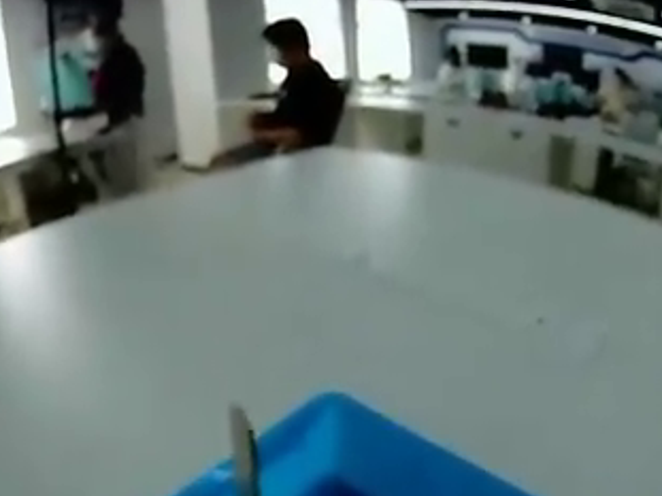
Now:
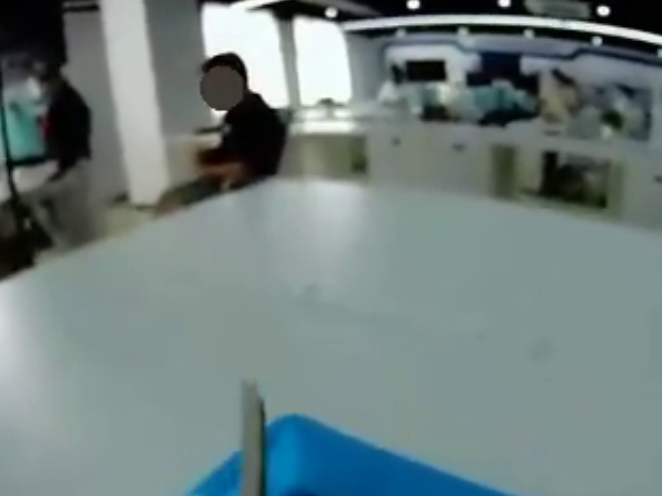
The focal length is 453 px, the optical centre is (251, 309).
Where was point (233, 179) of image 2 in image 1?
[286, 145]
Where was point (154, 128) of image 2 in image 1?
[208, 91]
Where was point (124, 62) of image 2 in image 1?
[181, 23]
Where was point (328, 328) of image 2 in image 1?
[377, 304]
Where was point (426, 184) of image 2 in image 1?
[480, 169]
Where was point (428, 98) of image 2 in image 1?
[488, 84]
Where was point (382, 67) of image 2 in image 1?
[442, 48]
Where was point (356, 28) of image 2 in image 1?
[418, 7]
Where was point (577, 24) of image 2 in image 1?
[641, 26]
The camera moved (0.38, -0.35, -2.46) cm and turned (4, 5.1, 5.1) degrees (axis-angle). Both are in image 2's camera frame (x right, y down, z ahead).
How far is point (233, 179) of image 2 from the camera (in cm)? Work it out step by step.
Match in image 1: (286, 145)
Lens distortion: too large to triangulate
Depth by eye ~ 195.2 cm
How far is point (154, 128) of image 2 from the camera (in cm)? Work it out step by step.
Match in image 1: (208, 91)
Lens distortion: too large to triangulate
Depth by eye ~ 352.5 cm
